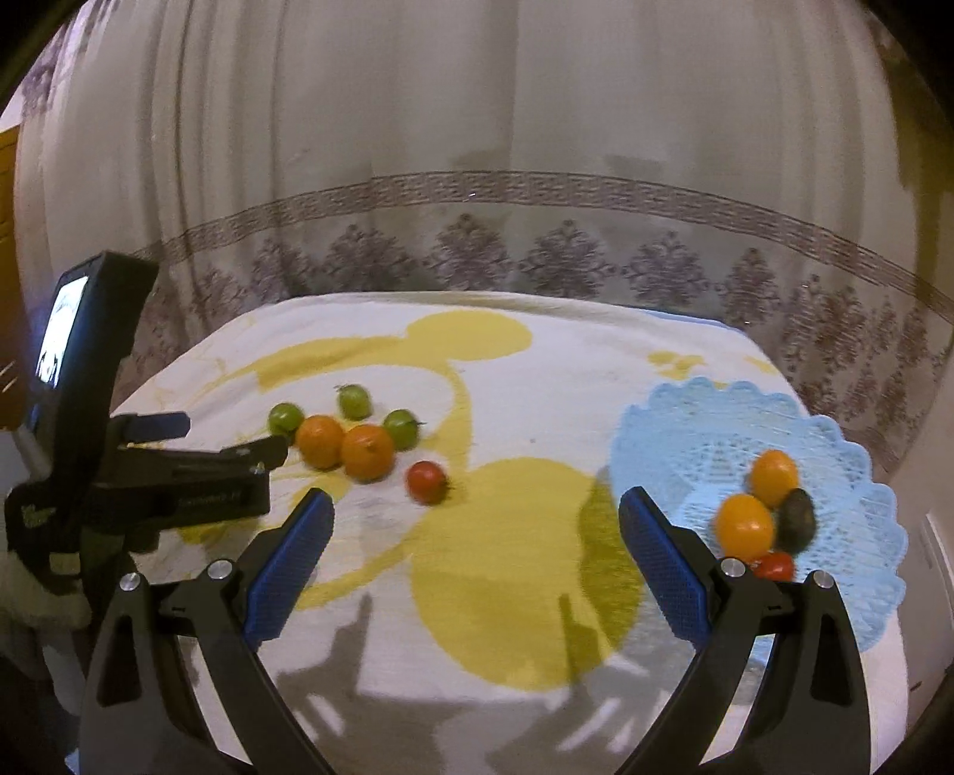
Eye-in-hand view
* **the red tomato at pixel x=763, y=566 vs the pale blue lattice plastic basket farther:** the pale blue lattice plastic basket
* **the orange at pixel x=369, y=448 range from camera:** 0.237 m
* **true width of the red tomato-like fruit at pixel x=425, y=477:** 0.027 m
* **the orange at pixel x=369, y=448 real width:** 0.037 m
